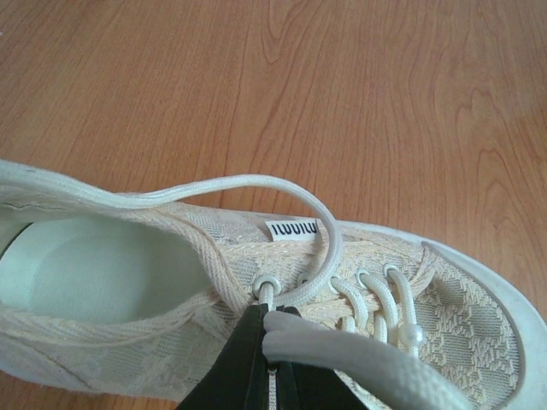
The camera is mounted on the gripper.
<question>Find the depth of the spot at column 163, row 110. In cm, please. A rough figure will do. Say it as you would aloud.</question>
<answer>twenty-one centimetres</answer>
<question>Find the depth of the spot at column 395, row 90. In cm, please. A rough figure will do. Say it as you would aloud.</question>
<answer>twenty-six centimetres</answer>
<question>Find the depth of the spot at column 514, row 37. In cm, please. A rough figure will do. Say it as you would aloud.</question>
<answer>thirty-two centimetres</answer>
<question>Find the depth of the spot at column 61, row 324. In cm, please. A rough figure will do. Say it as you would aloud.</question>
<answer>eleven centimetres</answer>
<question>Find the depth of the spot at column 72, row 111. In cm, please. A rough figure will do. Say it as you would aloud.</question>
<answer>twenty centimetres</answer>
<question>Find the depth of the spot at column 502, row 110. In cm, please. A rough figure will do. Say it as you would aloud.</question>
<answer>twenty-eight centimetres</answer>
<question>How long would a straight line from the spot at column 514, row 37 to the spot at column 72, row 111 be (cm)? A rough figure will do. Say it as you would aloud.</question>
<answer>thirty-nine centimetres</answer>
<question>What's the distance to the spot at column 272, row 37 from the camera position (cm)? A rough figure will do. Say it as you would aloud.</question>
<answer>twenty-five centimetres</answer>
